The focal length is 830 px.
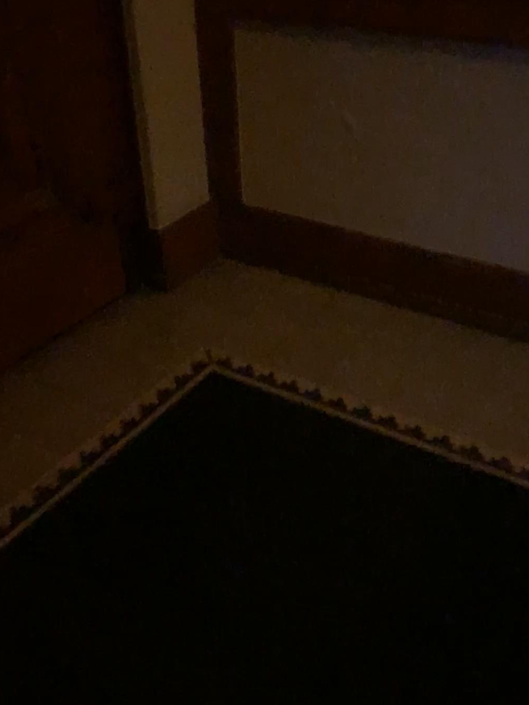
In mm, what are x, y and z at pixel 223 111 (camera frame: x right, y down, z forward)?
(-139, -827, 2838)

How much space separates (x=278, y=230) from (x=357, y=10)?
83 cm

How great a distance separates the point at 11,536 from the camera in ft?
6.52

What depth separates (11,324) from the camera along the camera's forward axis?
96.5 inches

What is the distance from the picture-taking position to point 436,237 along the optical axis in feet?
8.59

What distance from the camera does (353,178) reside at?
2694 millimetres

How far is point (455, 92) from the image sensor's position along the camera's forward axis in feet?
7.72

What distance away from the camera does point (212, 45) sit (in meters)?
2.72

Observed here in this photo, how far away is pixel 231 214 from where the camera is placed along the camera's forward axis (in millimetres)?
3019

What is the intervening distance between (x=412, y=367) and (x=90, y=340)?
1029 millimetres

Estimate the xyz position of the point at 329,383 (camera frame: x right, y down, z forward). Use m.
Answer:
(0.19, 0.09, 2.46)

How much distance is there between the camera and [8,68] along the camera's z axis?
2.19m

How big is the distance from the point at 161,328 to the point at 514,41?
1371mm

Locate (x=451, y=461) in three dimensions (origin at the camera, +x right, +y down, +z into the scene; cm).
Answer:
(48, 28, 215)

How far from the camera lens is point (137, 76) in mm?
2531

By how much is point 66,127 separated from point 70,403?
0.81 m

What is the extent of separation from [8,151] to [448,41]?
1251mm
